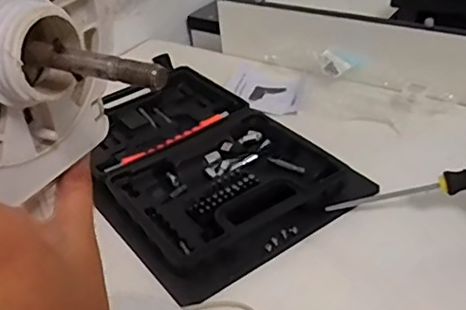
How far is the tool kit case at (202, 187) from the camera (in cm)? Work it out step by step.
Edges: (154, 58), (322, 226)
Actual span ≈ 28.0 cm
Span in the image = √((322 - 154)² + (226 - 58)²) = 238 px
Focal length ≈ 540 px
Depth = focal length · actual span / span in the image = 540 · 28.0 / 238 = 63.5 cm
